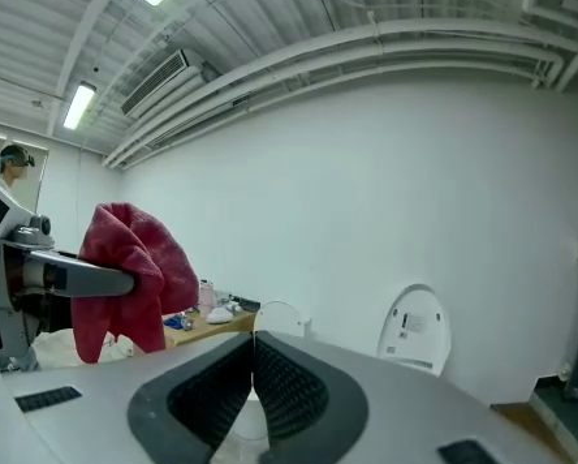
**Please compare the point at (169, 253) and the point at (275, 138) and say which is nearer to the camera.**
The point at (169, 253) is closer.

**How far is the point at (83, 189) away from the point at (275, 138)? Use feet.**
They're about 12.1 ft apart.

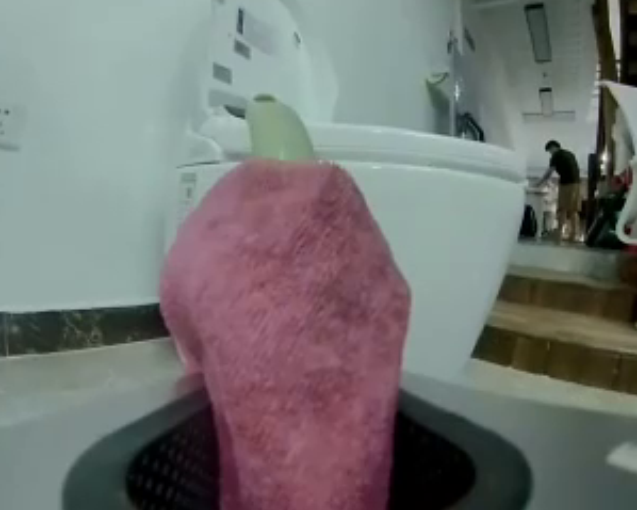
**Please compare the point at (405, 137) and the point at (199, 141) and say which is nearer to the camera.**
The point at (405, 137) is closer.

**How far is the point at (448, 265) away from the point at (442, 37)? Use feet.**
They're about 7.6 ft apart.

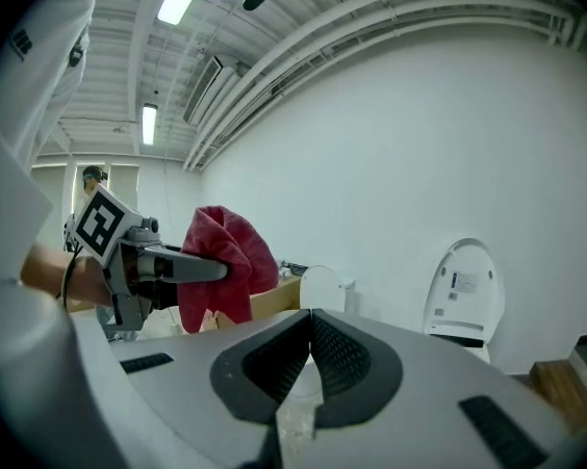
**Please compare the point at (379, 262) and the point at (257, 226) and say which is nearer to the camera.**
The point at (379, 262) is closer.

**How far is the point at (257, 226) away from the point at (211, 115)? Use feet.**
They're about 5.5 ft apart.

